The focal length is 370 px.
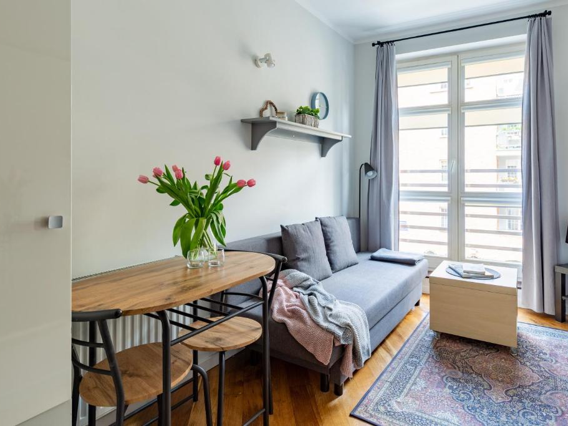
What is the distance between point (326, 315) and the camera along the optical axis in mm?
2117

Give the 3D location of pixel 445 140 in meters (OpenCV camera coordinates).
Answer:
(1.75, -0.79, 3.99)

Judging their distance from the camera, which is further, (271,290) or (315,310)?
(315,310)

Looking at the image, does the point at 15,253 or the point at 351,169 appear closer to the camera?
the point at 15,253

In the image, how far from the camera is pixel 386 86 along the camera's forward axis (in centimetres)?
403

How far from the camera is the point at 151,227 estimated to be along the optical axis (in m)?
2.06

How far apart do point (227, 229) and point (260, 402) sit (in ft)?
3.57

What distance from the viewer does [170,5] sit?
2.11m

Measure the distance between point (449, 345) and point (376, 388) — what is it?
0.89m

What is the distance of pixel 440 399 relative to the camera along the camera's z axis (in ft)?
6.76

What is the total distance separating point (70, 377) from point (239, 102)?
2.16m

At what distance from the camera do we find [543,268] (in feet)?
10.9

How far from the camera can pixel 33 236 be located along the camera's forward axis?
2.45 feet

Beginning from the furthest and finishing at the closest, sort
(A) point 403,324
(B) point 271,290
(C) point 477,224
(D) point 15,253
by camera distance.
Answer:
(C) point 477,224 → (A) point 403,324 → (B) point 271,290 → (D) point 15,253

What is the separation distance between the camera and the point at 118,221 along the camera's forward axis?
1.89m

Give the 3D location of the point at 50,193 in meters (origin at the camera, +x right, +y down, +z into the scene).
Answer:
(-0.48, -0.04, 0.77)

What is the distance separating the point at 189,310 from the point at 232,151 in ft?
3.58

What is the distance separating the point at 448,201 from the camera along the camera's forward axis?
3.98 m

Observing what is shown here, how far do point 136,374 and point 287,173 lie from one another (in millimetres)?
2162

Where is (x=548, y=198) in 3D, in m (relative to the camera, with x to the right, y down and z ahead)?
(2.35, -0.13, 3.26)

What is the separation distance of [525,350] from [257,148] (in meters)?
2.45

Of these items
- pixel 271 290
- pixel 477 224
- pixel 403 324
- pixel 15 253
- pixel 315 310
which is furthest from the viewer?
pixel 477 224
